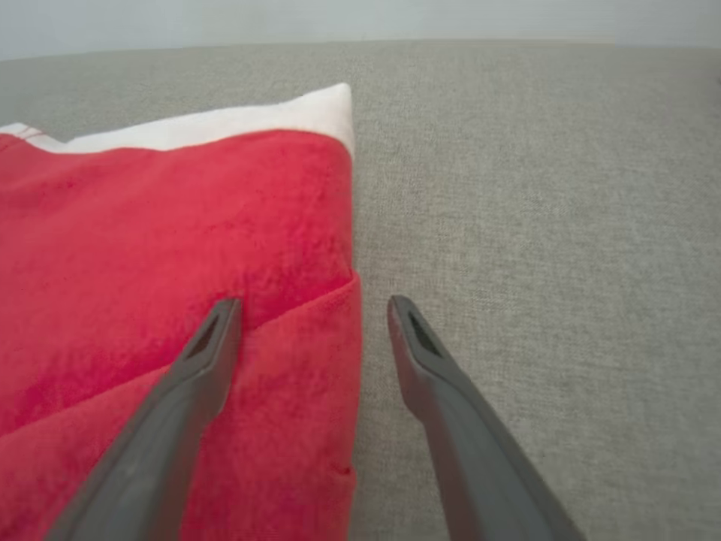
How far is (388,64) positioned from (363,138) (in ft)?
0.311

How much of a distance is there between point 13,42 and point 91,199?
22.87 inches

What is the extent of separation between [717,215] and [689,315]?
0.186ft

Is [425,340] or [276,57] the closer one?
[425,340]

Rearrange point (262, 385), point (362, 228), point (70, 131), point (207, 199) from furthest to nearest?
point (70, 131) > point (362, 228) > point (207, 199) > point (262, 385)

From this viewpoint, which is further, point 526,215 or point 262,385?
point 526,215

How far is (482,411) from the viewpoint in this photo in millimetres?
73

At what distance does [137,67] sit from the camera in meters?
0.289

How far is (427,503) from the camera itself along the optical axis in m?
0.100

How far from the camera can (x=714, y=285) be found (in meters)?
0.137

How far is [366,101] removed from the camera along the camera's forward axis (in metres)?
0.223

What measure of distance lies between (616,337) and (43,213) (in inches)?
8.14

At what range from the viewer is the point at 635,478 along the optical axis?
0.103 m

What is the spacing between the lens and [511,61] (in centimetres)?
25.1

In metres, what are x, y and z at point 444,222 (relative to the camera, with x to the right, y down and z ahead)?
(0.035, -0.020, 0.158)

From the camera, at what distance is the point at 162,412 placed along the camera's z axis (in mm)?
66

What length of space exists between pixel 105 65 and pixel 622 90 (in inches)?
14.95

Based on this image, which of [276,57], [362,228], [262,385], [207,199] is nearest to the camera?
[262,385]

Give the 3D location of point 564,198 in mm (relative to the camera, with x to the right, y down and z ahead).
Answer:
(86, -30, 165)

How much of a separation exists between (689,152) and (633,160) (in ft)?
0.100

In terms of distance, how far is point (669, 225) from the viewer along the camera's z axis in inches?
6.10

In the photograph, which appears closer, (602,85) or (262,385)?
(262,385)

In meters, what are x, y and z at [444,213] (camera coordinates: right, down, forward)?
(0.035, -0.024, 0.162)
